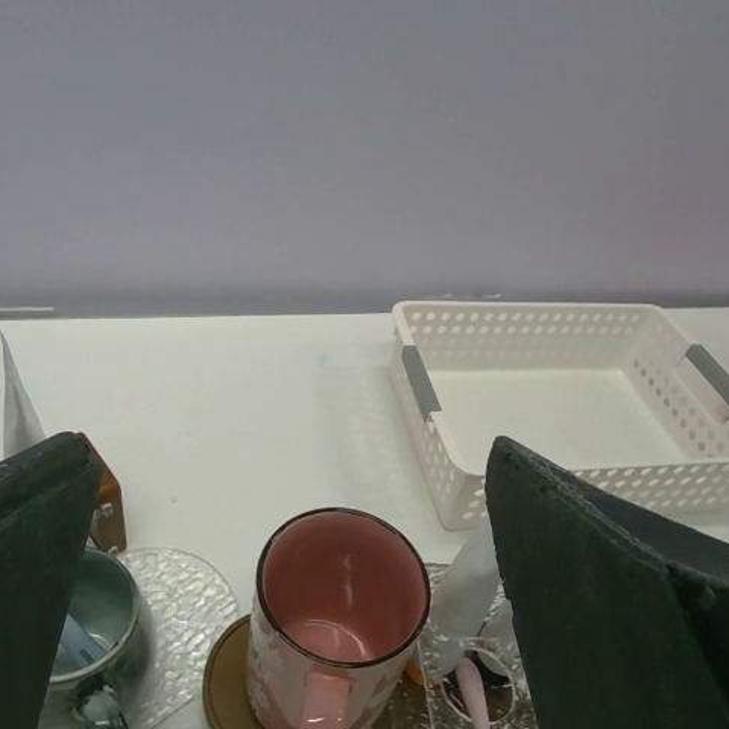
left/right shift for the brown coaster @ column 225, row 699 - Left by 44 millimeters.
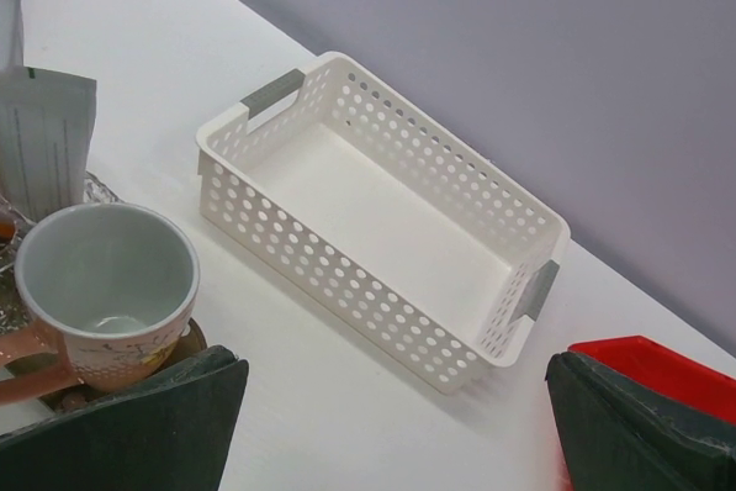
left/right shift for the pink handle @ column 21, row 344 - Left by 177 millimeters.
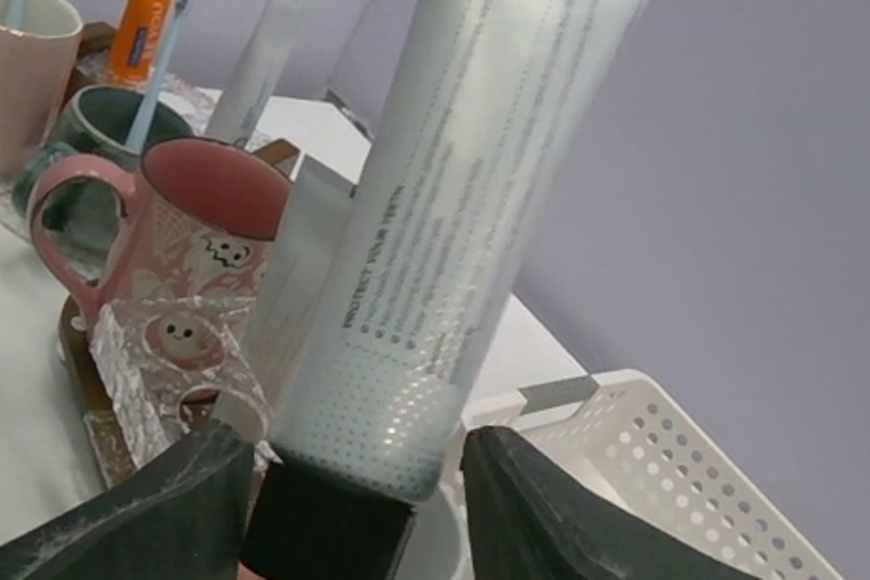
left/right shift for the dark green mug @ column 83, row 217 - Left by 177 millimeters.
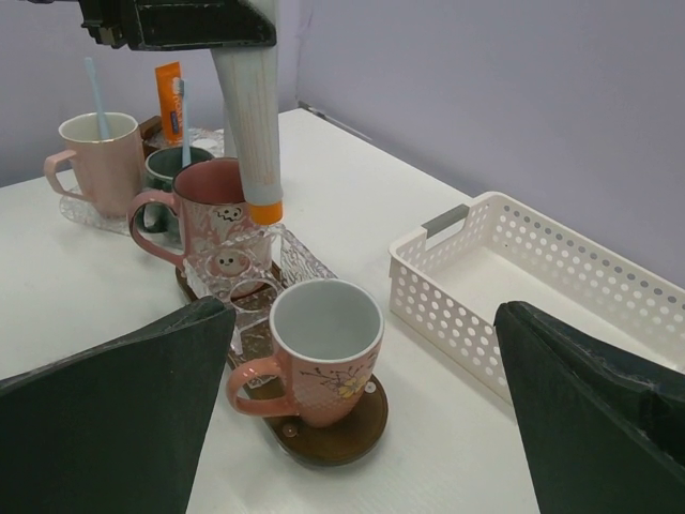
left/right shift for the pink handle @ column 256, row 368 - Left by 75 millimeters.
